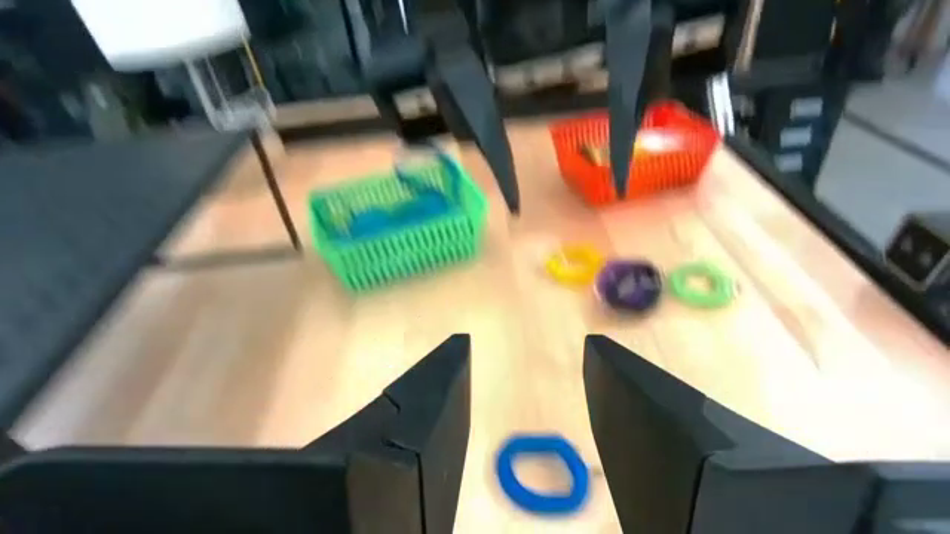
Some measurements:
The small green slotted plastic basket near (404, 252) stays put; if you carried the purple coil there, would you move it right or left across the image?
left
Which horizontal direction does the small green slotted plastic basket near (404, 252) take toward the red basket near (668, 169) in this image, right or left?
right
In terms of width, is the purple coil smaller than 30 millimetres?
no
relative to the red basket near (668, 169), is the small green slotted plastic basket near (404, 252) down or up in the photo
down
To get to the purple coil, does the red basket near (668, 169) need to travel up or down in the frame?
down
